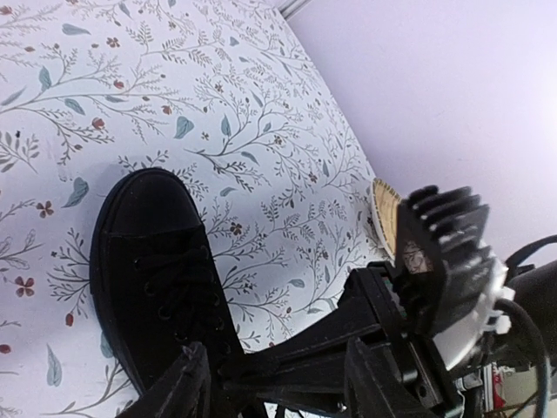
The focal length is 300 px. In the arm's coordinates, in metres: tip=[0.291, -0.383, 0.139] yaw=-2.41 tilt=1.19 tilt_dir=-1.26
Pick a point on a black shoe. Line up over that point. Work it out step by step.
Black shoe: pixel (157, 292)
Where the gripper would land: (156, 355)
Gap right in the picture ≈ -0.008 m
Gap up in the picture ≈ 0.037 m
Picture right, in the arm's axes = (cos(yaw), sin(yaw)) = (cos(-2.41), sin(-2.41)) = (-0.744, -0.668)
Picture up, in the arm's axes = (-sin(yaw), cos(yaw)) = (0.668, -0.744)
Move = gap right × picture right + gap up × picture up = -0.008 × (-0.744, -0.668) + 0.037 × (0.668, -0.744) = (0.031, -0.022) m
New position = tip + move = (0.291, -0.383) + (0.031, -0.022) = (0.322, -0.405) m
Distance to move = √(0.031² + (-0.022)²) = 0.038 m
Lined up before moving (within 0.02 m)? 0.038 ≥ 0.02, so no
